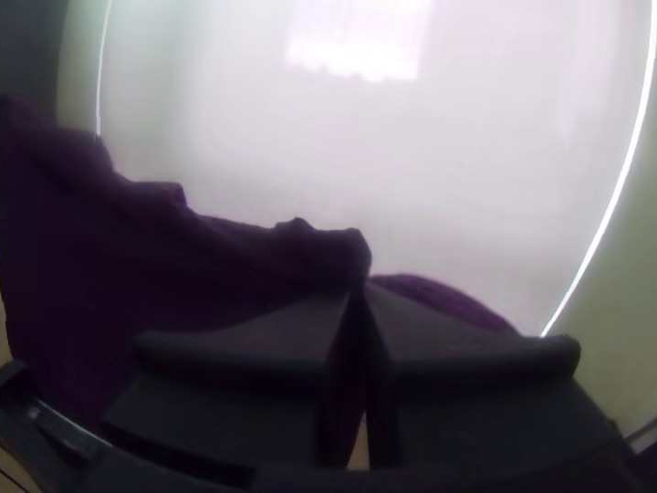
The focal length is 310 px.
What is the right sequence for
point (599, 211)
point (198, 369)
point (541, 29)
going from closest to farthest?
point (198, 369) → point (541, 29) → point (599, 211)

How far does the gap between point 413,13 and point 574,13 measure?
0.421m

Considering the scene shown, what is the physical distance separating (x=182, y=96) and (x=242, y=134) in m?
0.271

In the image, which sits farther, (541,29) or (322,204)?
(322,204)

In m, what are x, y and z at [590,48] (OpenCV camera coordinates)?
(0.628, -0.461, 0.436)

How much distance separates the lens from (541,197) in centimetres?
65.3

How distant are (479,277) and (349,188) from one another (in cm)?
43.7

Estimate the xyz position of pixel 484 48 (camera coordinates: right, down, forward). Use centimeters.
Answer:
(35.3, -44.7, 54.5)

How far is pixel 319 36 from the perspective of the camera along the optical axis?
0.648 meters

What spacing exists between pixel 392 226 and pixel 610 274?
0.690 metres

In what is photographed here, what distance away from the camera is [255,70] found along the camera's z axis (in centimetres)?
73.6

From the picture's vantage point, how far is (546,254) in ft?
2.326

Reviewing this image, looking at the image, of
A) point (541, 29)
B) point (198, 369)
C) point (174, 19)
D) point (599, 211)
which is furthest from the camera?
point (174, 19)

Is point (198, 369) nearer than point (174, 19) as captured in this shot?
Yes

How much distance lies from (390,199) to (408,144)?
0.489 feet

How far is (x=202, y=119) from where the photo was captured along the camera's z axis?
0.849 metres

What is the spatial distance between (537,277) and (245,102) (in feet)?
3.173

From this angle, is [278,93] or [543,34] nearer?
[543,34]

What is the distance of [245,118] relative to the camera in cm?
80.6

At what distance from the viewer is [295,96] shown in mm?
737

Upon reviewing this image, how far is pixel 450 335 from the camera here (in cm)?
5.1

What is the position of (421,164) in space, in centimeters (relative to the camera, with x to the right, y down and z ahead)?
(22.4, -19.7, 71.9)

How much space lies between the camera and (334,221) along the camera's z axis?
856mm
